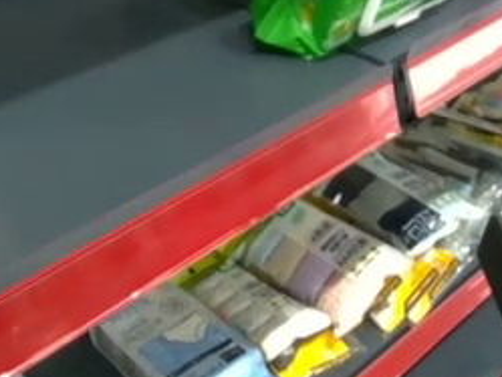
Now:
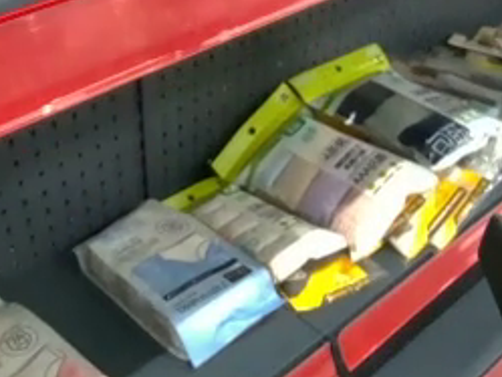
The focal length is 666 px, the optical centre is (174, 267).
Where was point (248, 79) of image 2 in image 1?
hidden
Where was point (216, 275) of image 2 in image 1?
[213, 355]
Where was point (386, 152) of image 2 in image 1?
[367, 236]
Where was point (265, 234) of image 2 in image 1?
[257, 315]
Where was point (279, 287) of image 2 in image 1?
[270, 364]
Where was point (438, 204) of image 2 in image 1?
[413, 284]
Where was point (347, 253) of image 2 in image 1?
[331, 329]
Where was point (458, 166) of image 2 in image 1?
[432, 248]
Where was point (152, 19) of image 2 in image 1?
[161, 245]
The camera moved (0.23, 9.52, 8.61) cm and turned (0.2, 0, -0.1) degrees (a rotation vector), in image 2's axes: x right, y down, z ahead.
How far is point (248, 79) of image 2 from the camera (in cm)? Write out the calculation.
Match in image 1: hidden, so can't triangulate
Depth: about 86.3 cm
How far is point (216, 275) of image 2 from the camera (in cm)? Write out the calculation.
Match in image 1: (213, 355)
Lens distortion: small
With the camera's turn undone = (213, 355) rotated by (-0.2, 0, 0.1) degrees = (213, 357)
Shift in y = 357 - 275 = 82 px
Pixels from centre = 357 - 267 = 90 px
Depth = (focal length * move down - pixels from centre * move ahead) / shift = (666 * 9.52 - 90 * 8.61) / 82 = (6340.32 - 774.9) / 82 = 5565.42 / 82 = 67.9 cm
